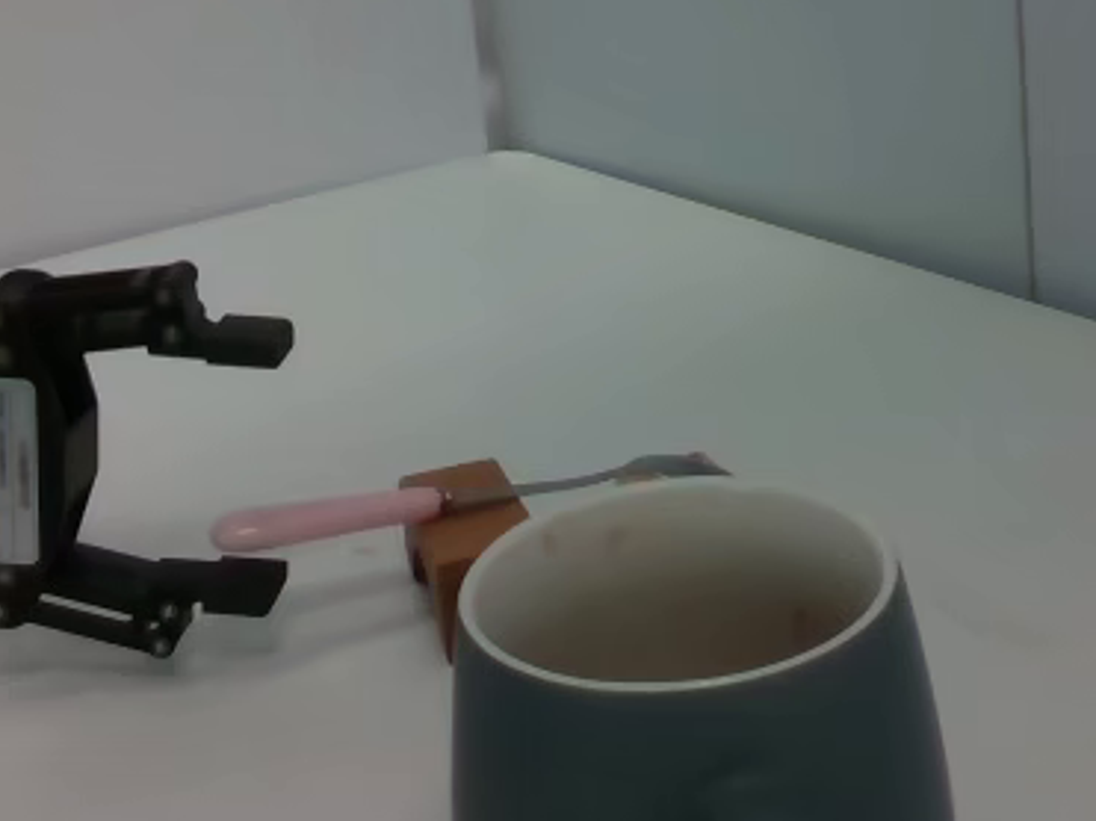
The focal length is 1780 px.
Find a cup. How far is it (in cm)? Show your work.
Location: (695, 710)
Endpoints: (456, 683), (929, 683)
Size in pixels = 929 - 456 = 473 px
Physical size ~ 7.9 cm
Distance = focal length * physical size / size in pixels = 1780 * 7.9 / 473 = 29.7 cm
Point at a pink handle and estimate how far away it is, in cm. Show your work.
Location: (276, 527)
Endpoints: (211, 536), (442, 504)
Size in pixels = sqrt((442 - 211)**2 + (536 - 504)**2) = 233 px
Physical size ~ 6.1 cm
Distance = focal length * physical size / size in pixels = 1780 * 6.1 / 233 = 46.6 cm
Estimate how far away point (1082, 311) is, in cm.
69.3
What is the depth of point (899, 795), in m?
0.29
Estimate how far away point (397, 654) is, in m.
0.48
